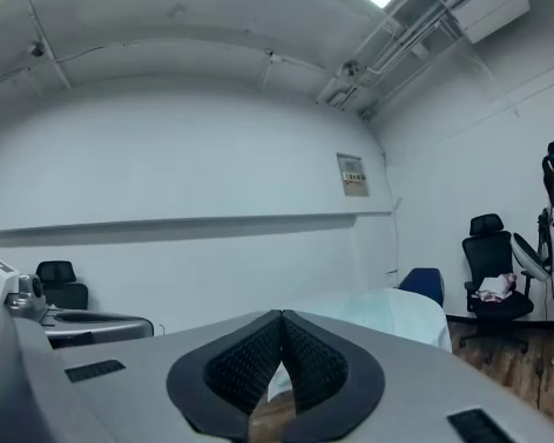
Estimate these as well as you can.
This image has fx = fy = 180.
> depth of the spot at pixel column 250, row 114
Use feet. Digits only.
5.1
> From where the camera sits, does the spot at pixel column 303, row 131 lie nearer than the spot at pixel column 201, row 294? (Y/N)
N.
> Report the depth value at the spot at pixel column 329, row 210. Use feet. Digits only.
5.5
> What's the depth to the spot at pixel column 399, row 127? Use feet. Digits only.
6.0
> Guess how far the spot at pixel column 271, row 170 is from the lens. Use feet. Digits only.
5.0
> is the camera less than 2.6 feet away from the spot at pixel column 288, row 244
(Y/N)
N.
